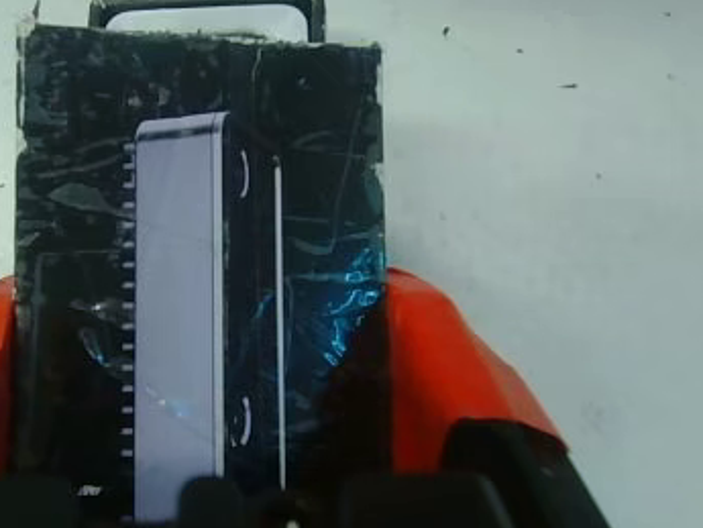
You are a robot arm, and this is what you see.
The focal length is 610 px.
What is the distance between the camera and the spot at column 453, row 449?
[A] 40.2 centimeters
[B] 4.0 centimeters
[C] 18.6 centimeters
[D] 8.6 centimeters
D
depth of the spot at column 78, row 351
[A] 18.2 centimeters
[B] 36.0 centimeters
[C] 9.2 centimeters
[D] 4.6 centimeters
C
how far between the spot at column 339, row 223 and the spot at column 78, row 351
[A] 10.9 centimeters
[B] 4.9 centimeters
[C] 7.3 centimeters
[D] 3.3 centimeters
B
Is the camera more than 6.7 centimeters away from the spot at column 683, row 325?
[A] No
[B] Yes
B
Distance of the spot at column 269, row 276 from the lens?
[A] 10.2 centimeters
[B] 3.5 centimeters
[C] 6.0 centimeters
A
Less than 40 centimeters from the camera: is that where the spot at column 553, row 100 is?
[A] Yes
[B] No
A
